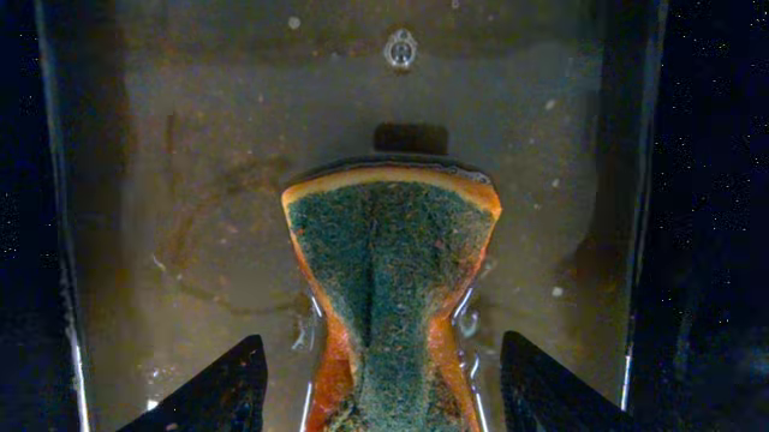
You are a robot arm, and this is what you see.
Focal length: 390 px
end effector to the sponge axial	1.4cm
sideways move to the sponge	0.2cm to the right
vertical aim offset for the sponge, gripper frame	2.9cm up
